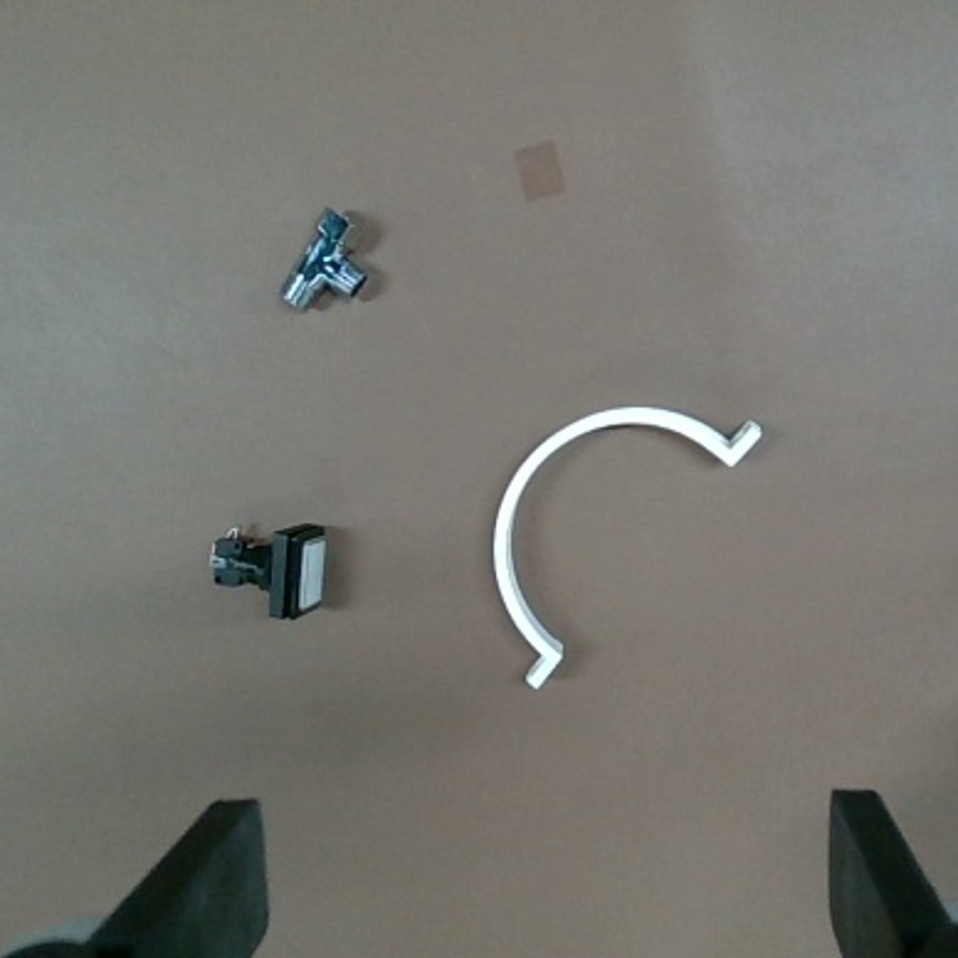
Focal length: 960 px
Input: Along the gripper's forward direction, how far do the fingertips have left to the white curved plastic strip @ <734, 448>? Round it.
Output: 38 cm.
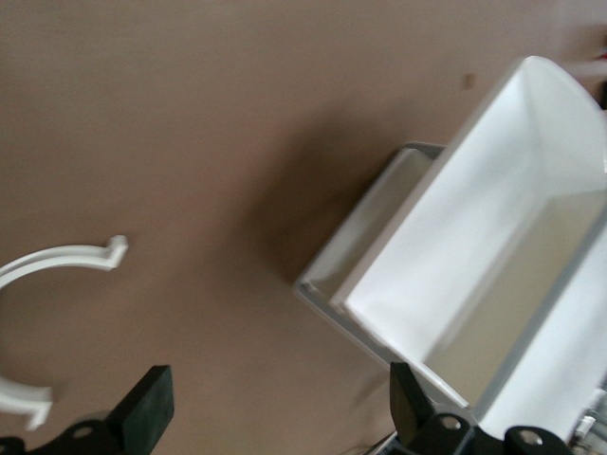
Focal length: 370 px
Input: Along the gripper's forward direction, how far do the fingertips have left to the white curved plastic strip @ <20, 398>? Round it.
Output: 17 cm.
